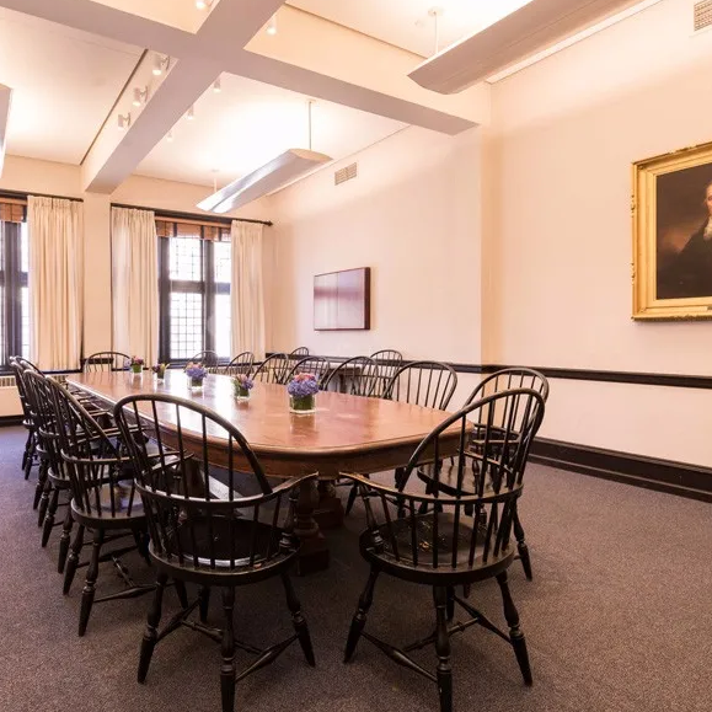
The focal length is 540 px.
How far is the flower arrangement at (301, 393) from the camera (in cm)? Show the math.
Opposite edges: (303, 373), (303, 413)
Actual span ≈ 18.3 cm
Span in the image = 413 - 373 = 40 px
Depth = focal length × actual span / span in the image = 540 × 18.3 / 40 = 247.1 cm
